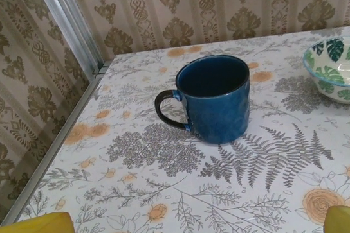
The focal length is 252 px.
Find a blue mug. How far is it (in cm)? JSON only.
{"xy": [214, 97], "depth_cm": 26.7}
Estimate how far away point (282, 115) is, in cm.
35.0
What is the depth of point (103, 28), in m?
0.56
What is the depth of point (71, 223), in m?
0.10
